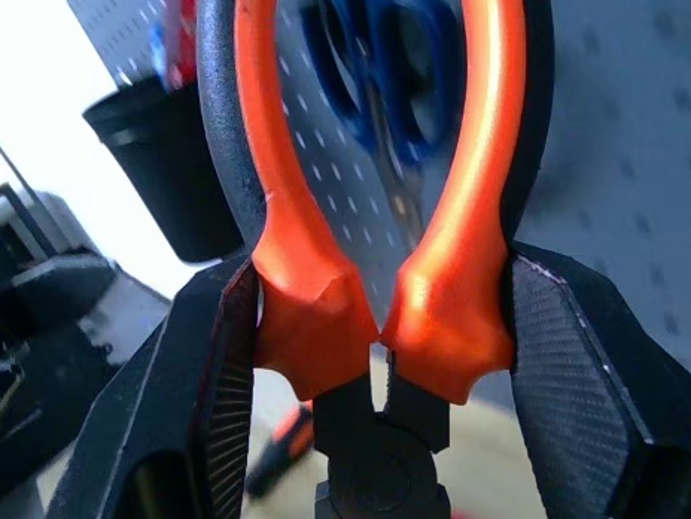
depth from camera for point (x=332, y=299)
3in
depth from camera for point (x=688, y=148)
8in
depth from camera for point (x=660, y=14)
7in
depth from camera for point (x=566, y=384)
3in
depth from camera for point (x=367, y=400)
4in
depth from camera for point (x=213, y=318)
3in
